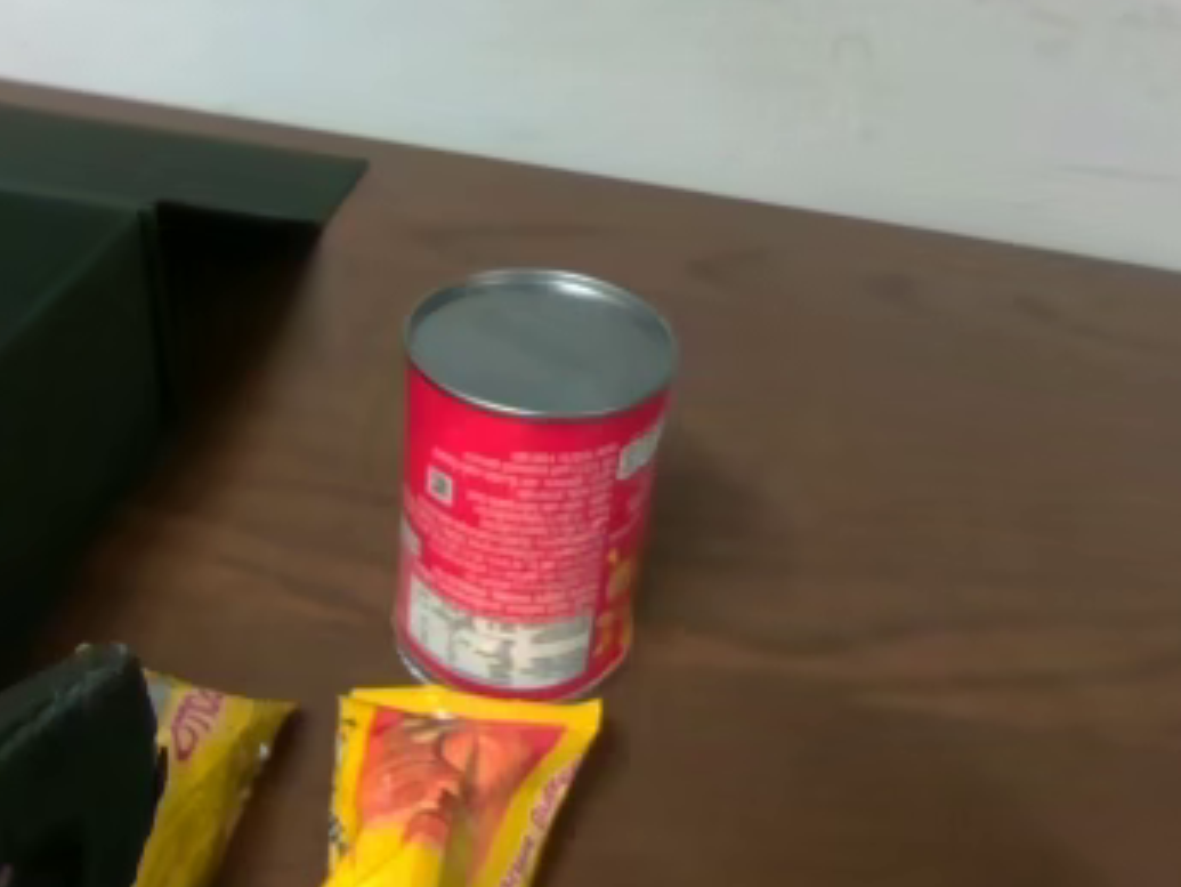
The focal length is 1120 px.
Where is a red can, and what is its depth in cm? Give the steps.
Location: (535, 344)
Edge pixels: (403, 479), (649, 488)
Span in pixels = √((649 − 403)² + (488 − 479)²) = 246 px
Real span ≈ 6.2 cm
Distance = focal length × real span / span in pixels = 1120 × 6.2 / 246 = 28.2 cm
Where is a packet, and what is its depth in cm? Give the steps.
Location: (453, 758)
Edge pixels: (333, 800), (541, 842)
Span in pixels = √((541 − 333)² + (842 − 800)²) = 212 px
Real span ≈ 4.8 cm
Distance = focal length × real span / span in pixels = 1120 × 4.8 / 212 = 25.4 cm
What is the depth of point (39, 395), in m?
0.294
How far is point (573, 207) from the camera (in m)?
0.584
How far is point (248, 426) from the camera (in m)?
0.390
